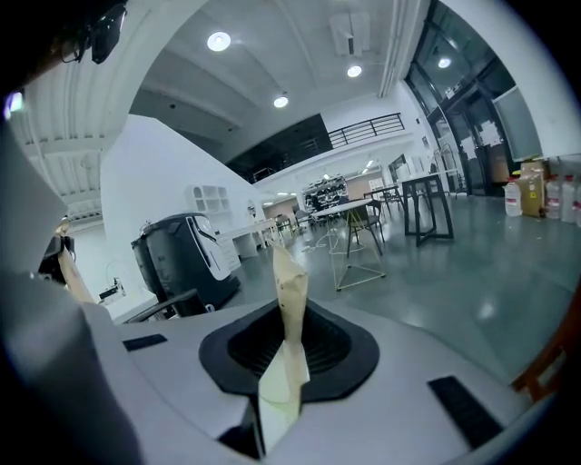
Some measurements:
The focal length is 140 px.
<question>Which one is deeper in the image, the spot at pixel [217, 127] or the spot at pixel [230, 149]?</question>
<answer>Looking at the spot at pixel [230, 149] and the spot at pixel [217, 127], the one further back is the spot at pixel [230, 149].</answer>
<question>Camera-to-spot at pixel [239, 287] range? Round it.</question>
<answer>From the viewpoint of this photo, the spot at pixel [239, 287] is 1.7 m away.</answer>
<question>How much more distant from the viewpoint is the spot at pixel [241, 231] than the spot at pixel [404, 264]? Round it.</question>
<answer>The spot at pixel [241, 231] is more remote from the camera than the spot at pixel [404, 264] by 1.9 m.</answer>
<question>Depth check: is the spot at pixel [345, 267] in front of the spot at pixel [357, 159] from the camera's point of view? Return a boolean.</question>
<answer>true</answer>
